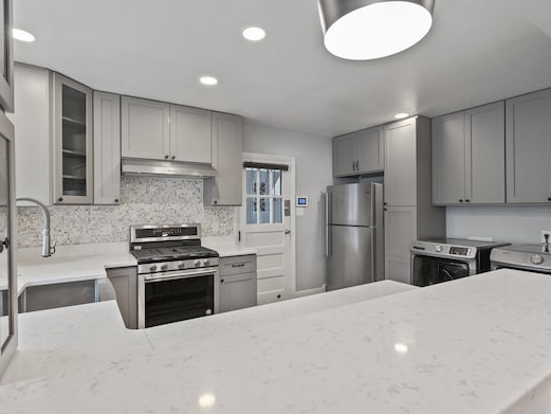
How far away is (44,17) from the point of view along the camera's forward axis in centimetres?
163

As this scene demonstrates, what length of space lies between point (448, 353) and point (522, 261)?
2.58m

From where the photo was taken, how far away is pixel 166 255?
271 centimetres

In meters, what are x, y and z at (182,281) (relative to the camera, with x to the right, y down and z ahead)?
(-0.83, 0.66, 2.75)

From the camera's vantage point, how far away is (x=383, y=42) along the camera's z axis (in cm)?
112

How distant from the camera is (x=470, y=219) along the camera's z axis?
11.4 ft

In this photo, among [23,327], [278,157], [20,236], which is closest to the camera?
[23,327]

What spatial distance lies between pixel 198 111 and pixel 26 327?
254cm

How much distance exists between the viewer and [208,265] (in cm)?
290

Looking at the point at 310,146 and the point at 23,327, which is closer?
the point at 23,327

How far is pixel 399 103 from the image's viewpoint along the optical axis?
3018mm

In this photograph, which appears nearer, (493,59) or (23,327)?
(23,327)

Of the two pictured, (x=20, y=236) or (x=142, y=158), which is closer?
(x=20, y=236)

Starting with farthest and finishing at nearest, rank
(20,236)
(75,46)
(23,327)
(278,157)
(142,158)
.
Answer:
(278,157)
(142,158)
(20,236)
(75,46)
(23,327)

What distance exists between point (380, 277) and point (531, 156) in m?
1.86

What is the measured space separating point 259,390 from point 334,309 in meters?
0.39

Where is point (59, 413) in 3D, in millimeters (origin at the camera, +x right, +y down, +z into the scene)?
(-252, 240, 358)

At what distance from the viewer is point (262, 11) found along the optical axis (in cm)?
162

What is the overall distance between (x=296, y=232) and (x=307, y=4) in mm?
2960

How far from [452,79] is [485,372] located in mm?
2605

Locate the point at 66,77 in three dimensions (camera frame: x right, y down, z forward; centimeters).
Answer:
(-163, -101, 239)

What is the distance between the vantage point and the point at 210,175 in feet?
10.3

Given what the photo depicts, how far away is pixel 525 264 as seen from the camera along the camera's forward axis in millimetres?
2482
